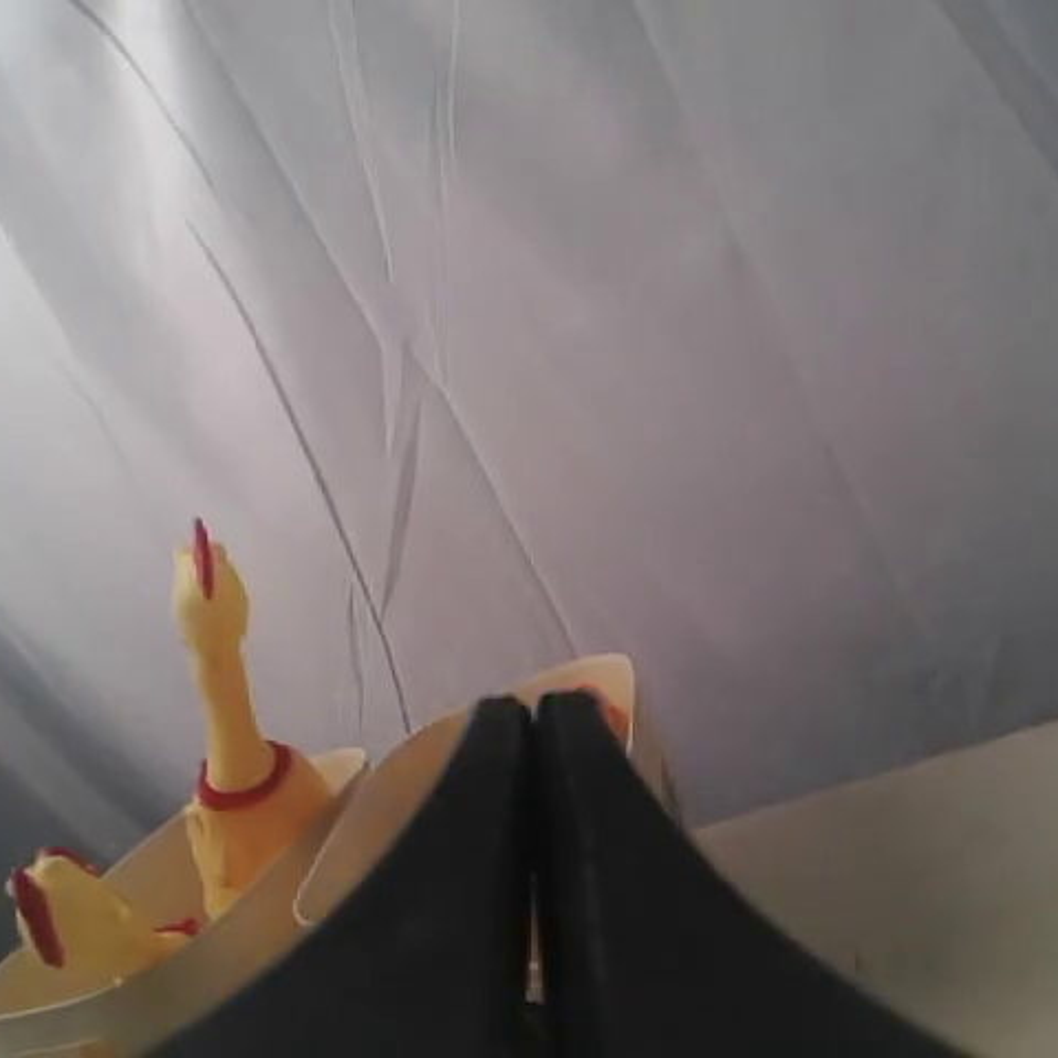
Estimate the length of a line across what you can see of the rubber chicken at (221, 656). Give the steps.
Actual span ≈ 19.4 cm
Opposite edges: (194, 537), (270, 863)
Span in pixels = √((270 - 194)² + (863 - 537)²) = 335 px
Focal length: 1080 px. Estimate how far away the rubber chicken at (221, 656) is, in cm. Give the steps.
Depth = focal length · actual span / span in pixels = 1080 · 19.4 / 335 = 62.5 cm
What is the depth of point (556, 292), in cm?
81.3
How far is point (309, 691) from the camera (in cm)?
97.0
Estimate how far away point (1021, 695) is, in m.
0.804
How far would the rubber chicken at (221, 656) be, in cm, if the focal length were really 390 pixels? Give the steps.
Depth = focal length · actual span / span in pixels = 390 · 19.4 / 335 = 22.6 cm
